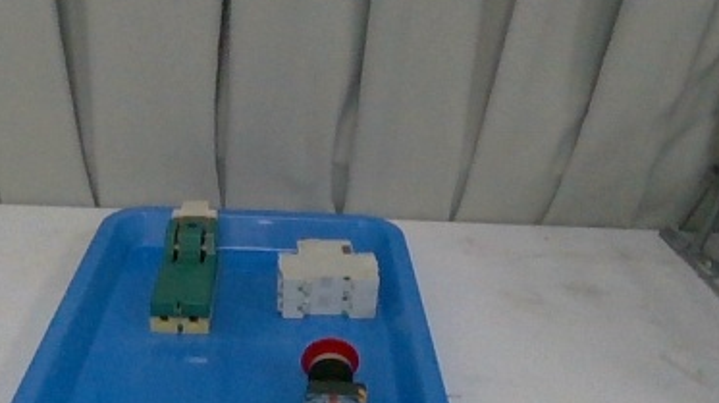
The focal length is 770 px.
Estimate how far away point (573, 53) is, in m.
0.656
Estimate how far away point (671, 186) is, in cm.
71.9
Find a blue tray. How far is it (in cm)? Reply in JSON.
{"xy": [122, 400], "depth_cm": 51.5}
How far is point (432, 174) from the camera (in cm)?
71.7
